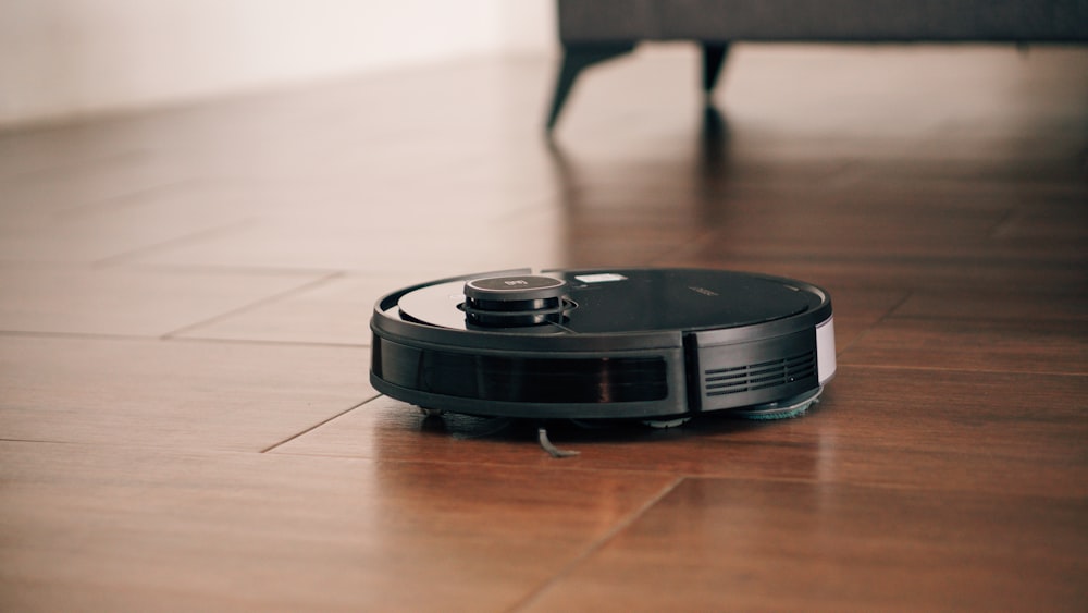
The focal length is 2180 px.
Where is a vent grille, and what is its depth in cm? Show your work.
Location: (759, 375)
Opposite edges: (706, 385), (815, 364)
Span in pixels = √((815 − 706)² + (385 − 364)²) = 111 px
Real span ≈ 8.0 cm
Distance = focal length × real span ÷ span in pixels = 2180 × 8.0 ÷ 111 = 157.1 cm
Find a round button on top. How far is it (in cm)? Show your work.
Location: (515, 299)
Opposite edges: (465, 302), (563, 297)
Span in pixels = √((563 − 465)² + (302 − 297)²) = 98 px
Real span ≈ 7.1 cm
Distance = focal length × real span ÷ span in pixels = 2180 × 7.1 ÷ 98 = 157.9 cm
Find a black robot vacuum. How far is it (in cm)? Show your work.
Location: (605, 343)
Opposite edges: (373, 346), (833, 343)
Span in pixels = √((833 − 373)² + (346 − 343)²) = 460 px
Real span ≈ 33.2 cm
Distance = focal length × real span ÷ span in pixels = 2180 × 33.2 ÷ 460 = 157.3 cm
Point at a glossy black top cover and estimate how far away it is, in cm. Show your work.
Location: (629, 302)
Opposite edges: (397, 305), (821, 298)
Span in pixels = √((821 − 397)² + (305 − 298)²) = 424 px
Real span ≈ 32.1 cm
Distance = focal length × real span ÷ span in pixels = 2180 × 32.1 ÷ 424 = 165.0 cm
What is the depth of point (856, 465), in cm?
148.5
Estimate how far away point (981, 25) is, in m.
3.41
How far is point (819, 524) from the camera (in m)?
1.37
